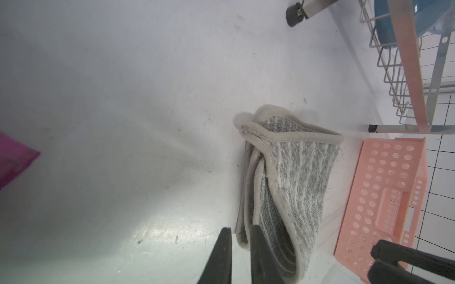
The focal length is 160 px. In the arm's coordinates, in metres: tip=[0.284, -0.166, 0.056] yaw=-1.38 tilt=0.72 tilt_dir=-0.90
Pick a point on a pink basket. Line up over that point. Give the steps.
Pink basket: at (391, 178)
Going straight down, the gripper lands at: (200, 203)
Gap right in the picture ≈ 0.335 m
Gap up in the picture ≈ -0.040 m (measured in the arm's xy plane; from this camera angle, the point appears above the landing spot)
Picture right, in the arm's axes = (cos(yaw), sin(yaw)) = (cos(-1.38), sin(-1.38)) = (0.190, -0.982)
Picture up, in the arm's axes = (-sin(yaw), cos(yaw)) = (0.982, 0.190)
Move = gap right · picture right + gap up · picture up = 0.335 · (0.190, -0.982) + (-0.040) · (0.982, 0.190) = (0.024, -0.337) m
Goal = tip + move = (0.284, -0.166) + (0.024, -0.337) = (0.308, -0.503) m
Distance to move = √(0.024² + (-0.337)²) = 0.338 m
Lined up to begin with (within 0.02 m)? 0.338 ≥ 0.02, so no
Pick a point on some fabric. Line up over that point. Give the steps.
Fabric: at (291, 149)
Going straight down, the gripper lands at: (200, 203)
Gap right in the picture ≈ 0.079 m
Gap up in the picture ≈ 0.035 m
Picture right, in the arm's axes = (cos(yaw), sin(yaw)) = (cos(-1.38), sin(-1.38)) = (0.190, -0.982)
Picture up, in the arm's axes = (-sin(yaw), cos(yaw)) = (0.982, 0.190)
Move = gap right · picture right + gap up · picture up = 0.079 · (0.190, -0.982) + 0.035 · (0.982, 0.190) = (0.049, -0.071) m
Goal = tip + move = (0.284, -0.166) + (0.049, -0.071) = (0.333, -0.237) m
Distance to move = √(0.049² + (-0.071)²) = 0.086 m
Lined up to begin with (within 0.02 m)? 0.086 ≥ 0.02, so no
